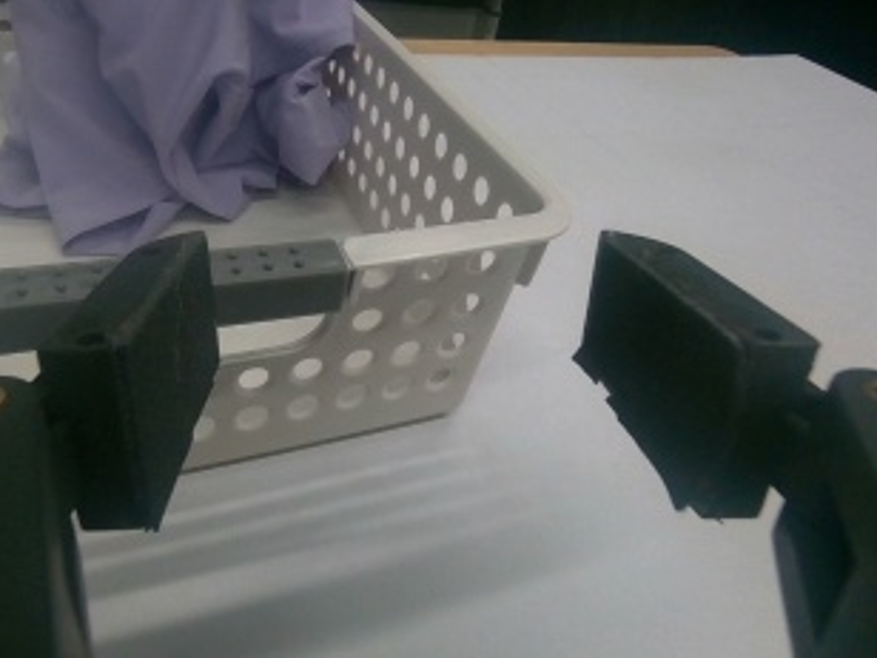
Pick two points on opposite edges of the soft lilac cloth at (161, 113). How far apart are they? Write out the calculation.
True size ≈ 14.5 cm
Endpoints: (7, 113), (348, 113)
Size in pixels = 348 − 7 = 341 px
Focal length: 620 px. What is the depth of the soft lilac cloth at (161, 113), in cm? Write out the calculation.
Distance from the camera = focal length × true size / size in pixels = 620 × 14.5 / 341 = 26.4 cm
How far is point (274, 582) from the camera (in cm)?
16.5
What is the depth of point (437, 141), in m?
0.212
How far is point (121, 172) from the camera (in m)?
0.256
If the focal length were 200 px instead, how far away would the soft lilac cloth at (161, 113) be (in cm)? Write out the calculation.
Distance from the camera = focal length × true size / size in pixels = 200 × 14.5 / 341 = 8.5 cm
